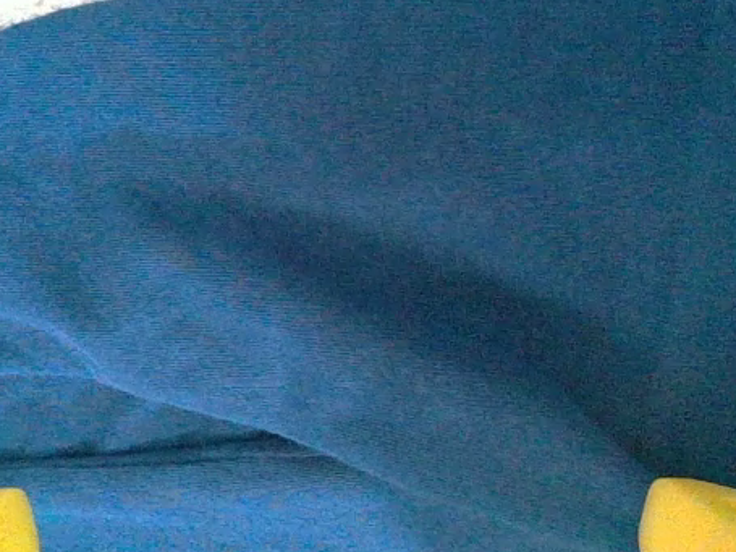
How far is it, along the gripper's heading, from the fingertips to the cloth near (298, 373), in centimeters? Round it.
4
